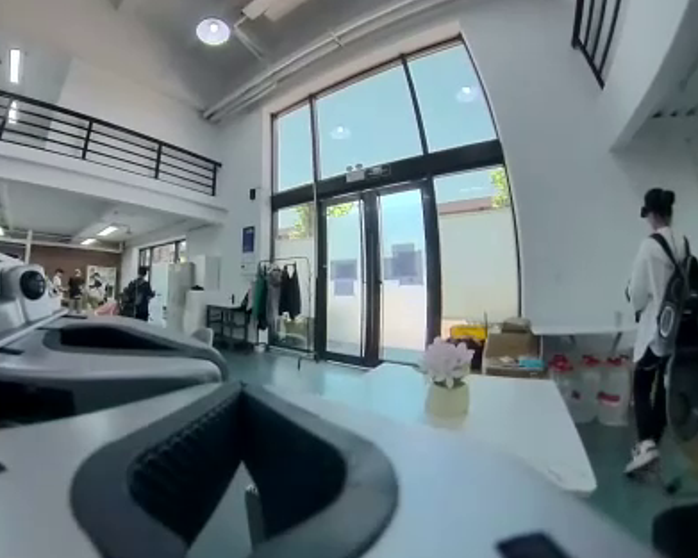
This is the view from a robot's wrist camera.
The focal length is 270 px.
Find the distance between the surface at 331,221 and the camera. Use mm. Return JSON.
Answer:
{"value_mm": 4163}
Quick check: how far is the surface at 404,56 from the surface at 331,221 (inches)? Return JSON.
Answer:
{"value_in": 111.8}
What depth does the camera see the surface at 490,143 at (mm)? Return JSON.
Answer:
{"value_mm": 3235}
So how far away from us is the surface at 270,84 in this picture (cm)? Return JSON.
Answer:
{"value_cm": 386.1}
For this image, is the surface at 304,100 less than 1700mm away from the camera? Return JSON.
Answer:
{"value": false}
